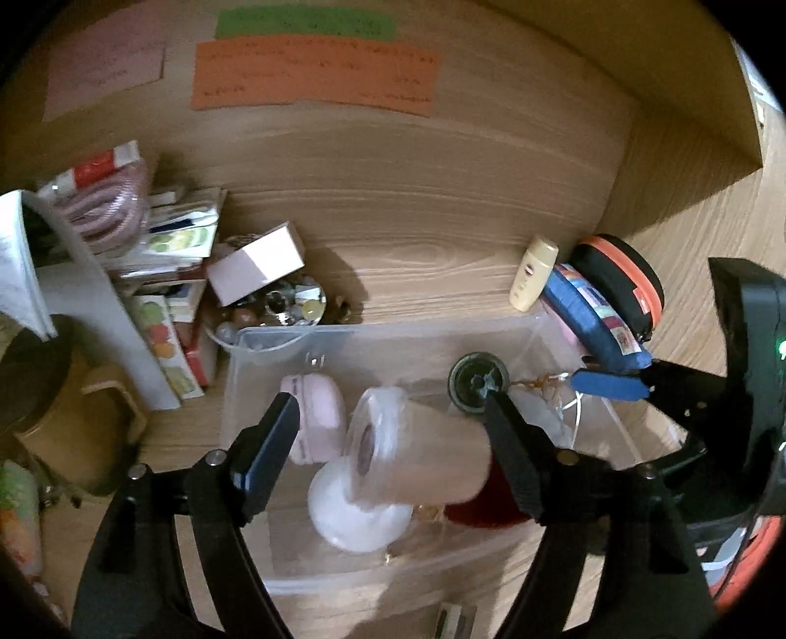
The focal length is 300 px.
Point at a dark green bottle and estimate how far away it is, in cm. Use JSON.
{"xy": [479, 384], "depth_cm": 18.5}
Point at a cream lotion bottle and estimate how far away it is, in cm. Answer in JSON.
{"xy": [532, 280], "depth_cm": 35.5}
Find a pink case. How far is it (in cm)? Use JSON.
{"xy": [314, 422], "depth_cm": 16.5}
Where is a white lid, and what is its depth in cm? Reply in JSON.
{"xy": [354, 520], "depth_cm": 14.7}
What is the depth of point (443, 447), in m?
0.136
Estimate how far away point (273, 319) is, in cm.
22.2
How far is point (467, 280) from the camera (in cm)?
38.4
